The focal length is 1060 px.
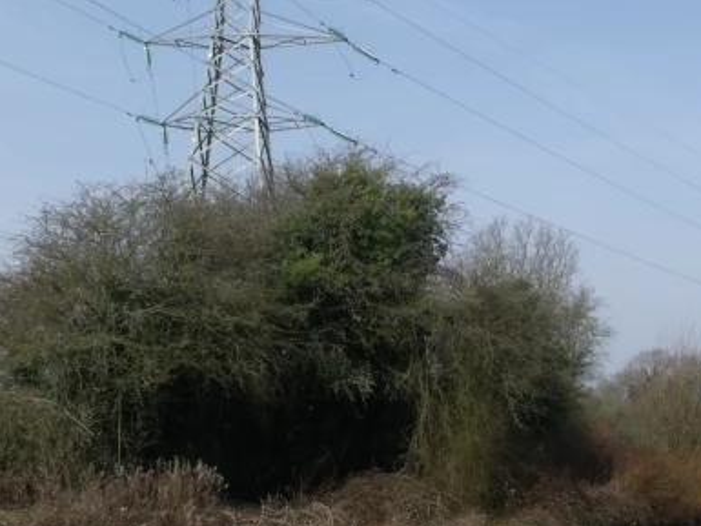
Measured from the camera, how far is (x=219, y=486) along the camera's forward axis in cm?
2004

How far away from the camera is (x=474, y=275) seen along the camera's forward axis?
25729 mm

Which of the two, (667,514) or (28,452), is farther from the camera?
(667,514)

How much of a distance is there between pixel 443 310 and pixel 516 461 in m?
5.33

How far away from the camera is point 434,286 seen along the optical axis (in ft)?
81.0

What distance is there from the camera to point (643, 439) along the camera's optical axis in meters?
37.1

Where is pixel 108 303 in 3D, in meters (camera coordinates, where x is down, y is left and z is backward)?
(0.72, 4.33, -19.82)

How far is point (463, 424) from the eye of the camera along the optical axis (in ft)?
79.3

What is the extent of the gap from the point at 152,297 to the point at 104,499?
4077 mm

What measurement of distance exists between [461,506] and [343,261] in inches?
248

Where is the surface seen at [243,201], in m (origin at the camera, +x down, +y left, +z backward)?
(-1.38, 2.36, -23.99)

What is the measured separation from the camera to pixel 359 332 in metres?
23.6

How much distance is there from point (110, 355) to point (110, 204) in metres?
3.02

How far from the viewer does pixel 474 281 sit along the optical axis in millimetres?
25483

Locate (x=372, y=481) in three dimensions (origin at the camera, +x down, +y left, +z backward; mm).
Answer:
(4814, -502, -23627)

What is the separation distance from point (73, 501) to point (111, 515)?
2.27 ft

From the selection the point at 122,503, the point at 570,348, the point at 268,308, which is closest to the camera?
the point at 122,503

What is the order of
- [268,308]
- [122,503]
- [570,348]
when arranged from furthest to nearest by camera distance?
[570,348] > [268,308] > [122,503]

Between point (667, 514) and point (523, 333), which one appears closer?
point (523, 333)

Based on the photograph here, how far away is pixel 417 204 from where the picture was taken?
24951 millimetres

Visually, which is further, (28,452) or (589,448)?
(589,448)

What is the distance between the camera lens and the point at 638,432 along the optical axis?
37647mm

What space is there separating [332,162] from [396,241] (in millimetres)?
2491
